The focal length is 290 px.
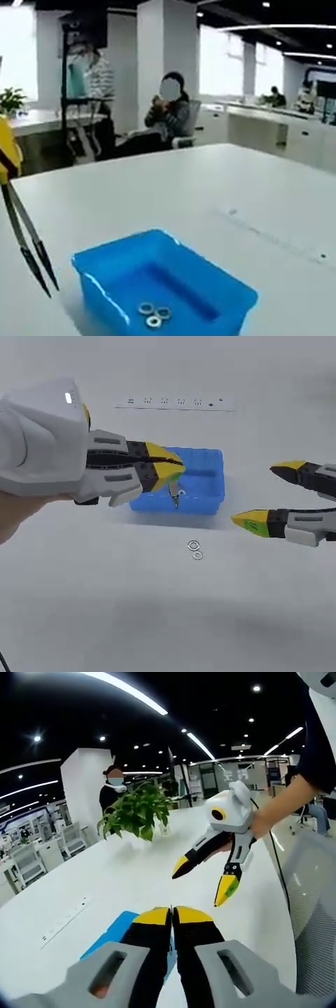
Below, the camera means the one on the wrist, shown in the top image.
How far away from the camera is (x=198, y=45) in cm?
468.9

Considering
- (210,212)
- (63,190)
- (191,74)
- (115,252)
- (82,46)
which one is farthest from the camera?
(191,74)

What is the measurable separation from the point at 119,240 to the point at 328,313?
0.272 meters

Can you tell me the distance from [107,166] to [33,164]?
7.882 ft

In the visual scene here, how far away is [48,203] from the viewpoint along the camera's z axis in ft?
1.808

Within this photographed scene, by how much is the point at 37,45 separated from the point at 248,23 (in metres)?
3.840

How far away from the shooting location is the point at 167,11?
4.043 meters

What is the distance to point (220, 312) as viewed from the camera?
0.270 m

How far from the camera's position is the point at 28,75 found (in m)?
3.872

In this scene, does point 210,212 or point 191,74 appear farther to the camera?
point 191,74

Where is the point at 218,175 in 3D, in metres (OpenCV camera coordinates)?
(0.139, 0.018, 0.778)

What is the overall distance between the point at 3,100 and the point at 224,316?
10.732 ft

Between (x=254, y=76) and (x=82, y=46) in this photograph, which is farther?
(x=254, y=76)

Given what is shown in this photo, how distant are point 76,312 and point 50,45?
4621 mm

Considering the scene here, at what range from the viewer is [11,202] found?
15.7 cm

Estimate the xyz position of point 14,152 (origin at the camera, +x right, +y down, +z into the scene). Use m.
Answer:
(-0.090, -0.012, 0.153)

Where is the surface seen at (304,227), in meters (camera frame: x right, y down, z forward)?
(0.263, 0.102, 0.496)

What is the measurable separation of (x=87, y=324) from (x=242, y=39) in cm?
654.4

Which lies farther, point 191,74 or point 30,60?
point 191,74

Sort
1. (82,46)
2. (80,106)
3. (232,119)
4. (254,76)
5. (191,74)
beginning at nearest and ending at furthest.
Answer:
1. (82,46)
2. (80,106)
3. (232,119)
4. (191,74)
5. (254,76)

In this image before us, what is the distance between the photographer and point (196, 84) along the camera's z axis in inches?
186.59

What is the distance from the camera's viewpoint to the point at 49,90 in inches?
161.91

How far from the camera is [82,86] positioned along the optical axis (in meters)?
1.856
